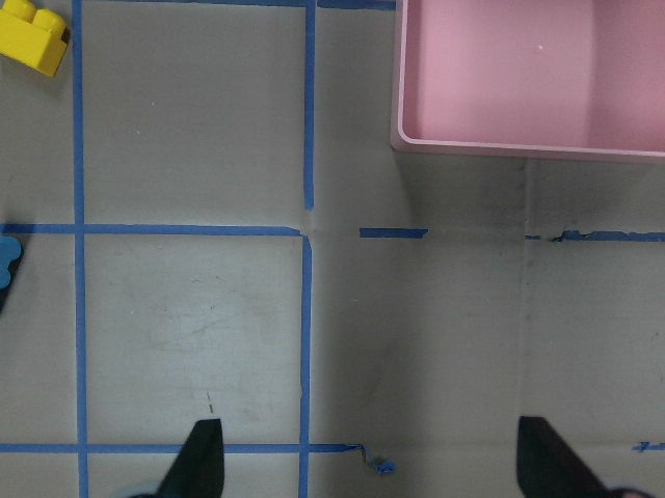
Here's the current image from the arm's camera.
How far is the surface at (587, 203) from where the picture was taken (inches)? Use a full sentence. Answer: The distance between the lens and the surface at (587, 203) is 20.7 in.
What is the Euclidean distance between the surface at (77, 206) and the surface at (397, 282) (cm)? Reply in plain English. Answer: Straight-line distance, the surface at (77, 206) to the surface at (397, 282): 34.8 cm.
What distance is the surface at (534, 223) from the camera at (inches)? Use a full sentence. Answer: In camera coordinates, the surface at (534, 223) has a depth of 20.7 in.
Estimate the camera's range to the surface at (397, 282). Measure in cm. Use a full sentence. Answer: Seen from the camera, the surface at (397, 282) lies at a depth of 52.3 cm.
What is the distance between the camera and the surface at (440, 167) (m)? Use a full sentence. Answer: The range from the camera to the surface at (440, 167) is 0.517 m.
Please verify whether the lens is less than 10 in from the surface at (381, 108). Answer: No.
